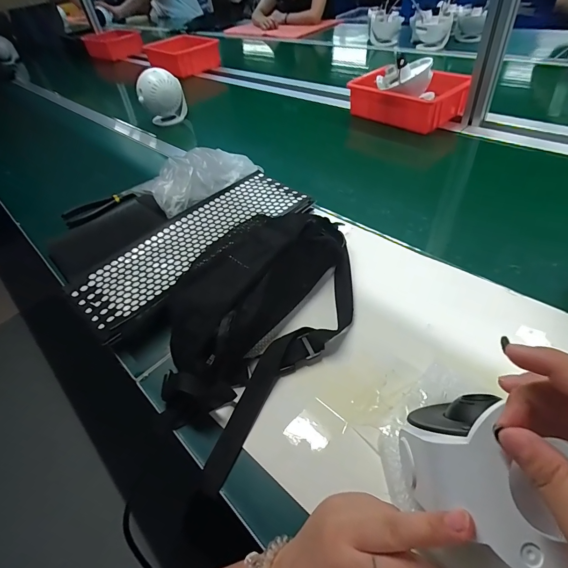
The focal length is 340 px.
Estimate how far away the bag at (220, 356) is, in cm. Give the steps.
Edge pixels: (328, 219), (166, 424)
True size ≈ 32.3 cm
Size in the image = √((328 - 166)² + (424 - 219)²) = 261 px
Distance from the camera = focal length · true size / size in the image = 340 · 32.3 / 261 = 42.1 cm
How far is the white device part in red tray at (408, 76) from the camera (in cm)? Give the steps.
Edge pixels: (376, 77), (432, 77)
True size ≈ 12.5 cm
Size in the image = 432 - 376 = 56 px
Distance from the camera = focal length · true size / size in the image = 340 · 12.5 / 56 = 75.9 cm
